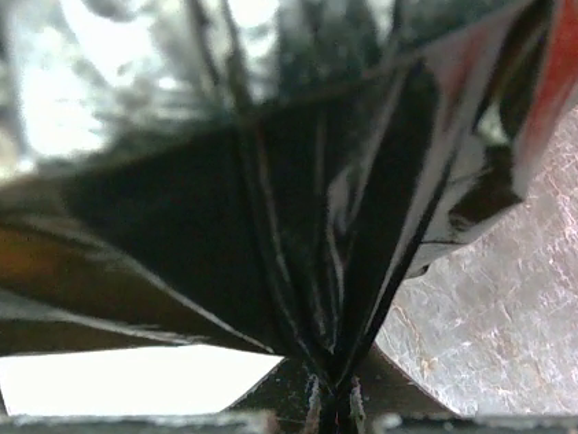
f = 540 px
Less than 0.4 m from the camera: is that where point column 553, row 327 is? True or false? True.
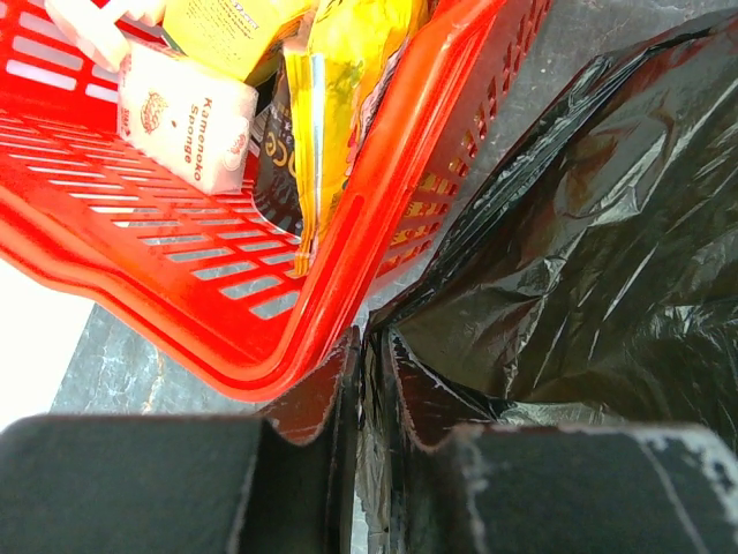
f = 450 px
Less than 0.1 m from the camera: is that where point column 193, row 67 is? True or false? False.
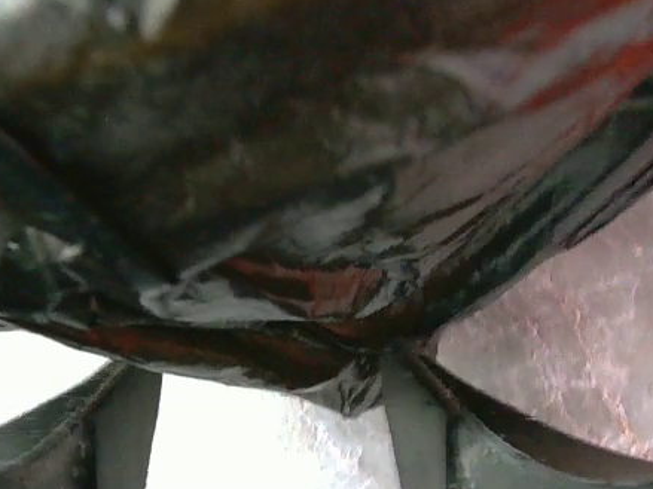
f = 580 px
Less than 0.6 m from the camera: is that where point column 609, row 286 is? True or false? True.
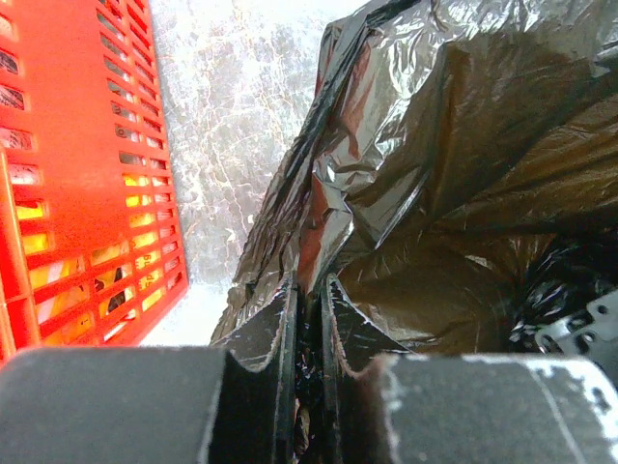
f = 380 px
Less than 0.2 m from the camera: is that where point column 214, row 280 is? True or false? False.
